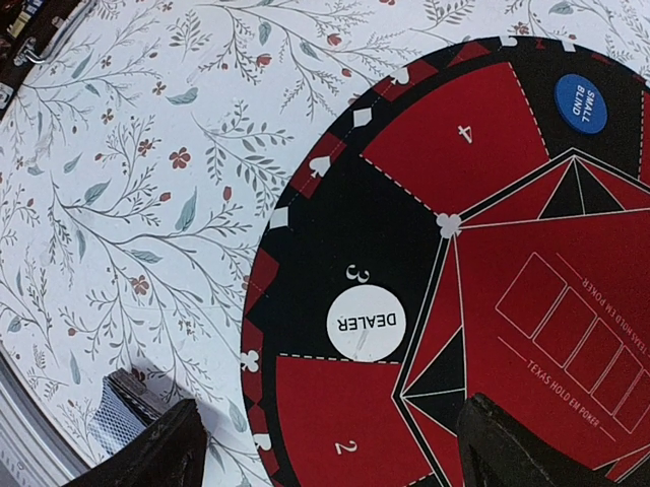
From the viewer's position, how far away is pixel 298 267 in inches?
8.30

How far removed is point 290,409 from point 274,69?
23.2 centimetres

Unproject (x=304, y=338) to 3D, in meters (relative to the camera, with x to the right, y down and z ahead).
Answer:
(-0.014, 0.060, 0.207)

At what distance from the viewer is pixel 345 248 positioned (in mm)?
208

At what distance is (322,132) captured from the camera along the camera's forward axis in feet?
0.71

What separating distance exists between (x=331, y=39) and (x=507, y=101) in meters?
0.13

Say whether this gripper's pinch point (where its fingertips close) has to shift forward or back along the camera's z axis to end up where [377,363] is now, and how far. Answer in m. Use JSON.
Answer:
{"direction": "forward", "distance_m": 0.108}

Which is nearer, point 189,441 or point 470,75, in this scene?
point 189,441

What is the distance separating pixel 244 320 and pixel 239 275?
0.095 feet

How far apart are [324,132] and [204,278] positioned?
124 mm

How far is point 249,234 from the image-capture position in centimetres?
21.7

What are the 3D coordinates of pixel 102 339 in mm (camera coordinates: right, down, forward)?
(-177, 77, 226)

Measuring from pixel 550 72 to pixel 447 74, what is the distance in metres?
0.09

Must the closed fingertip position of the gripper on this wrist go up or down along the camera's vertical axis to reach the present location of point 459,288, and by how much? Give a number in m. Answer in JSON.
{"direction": "up", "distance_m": 0.023}

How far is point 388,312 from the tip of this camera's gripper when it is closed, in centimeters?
11.2

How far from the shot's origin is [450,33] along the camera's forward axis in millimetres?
211

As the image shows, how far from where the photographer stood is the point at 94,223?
0.23 m

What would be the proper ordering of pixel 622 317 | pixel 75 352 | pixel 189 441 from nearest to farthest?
pixel 189 441
pixel 622 317
pixel 75 352

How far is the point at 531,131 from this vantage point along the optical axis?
199mm

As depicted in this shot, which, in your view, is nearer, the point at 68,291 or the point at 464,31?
the point at 464,31

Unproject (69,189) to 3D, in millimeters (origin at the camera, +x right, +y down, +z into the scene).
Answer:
(-221, -45, 239)

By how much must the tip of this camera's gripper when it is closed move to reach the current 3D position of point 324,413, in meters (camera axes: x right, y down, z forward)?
(-0.003, 0.058, 0.110)

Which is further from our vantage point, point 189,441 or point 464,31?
point 464,31

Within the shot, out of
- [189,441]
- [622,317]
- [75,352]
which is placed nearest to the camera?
[189,441]

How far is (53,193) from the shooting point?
0.24 m

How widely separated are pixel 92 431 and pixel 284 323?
16.7 centimetres

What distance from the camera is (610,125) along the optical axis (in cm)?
19.1
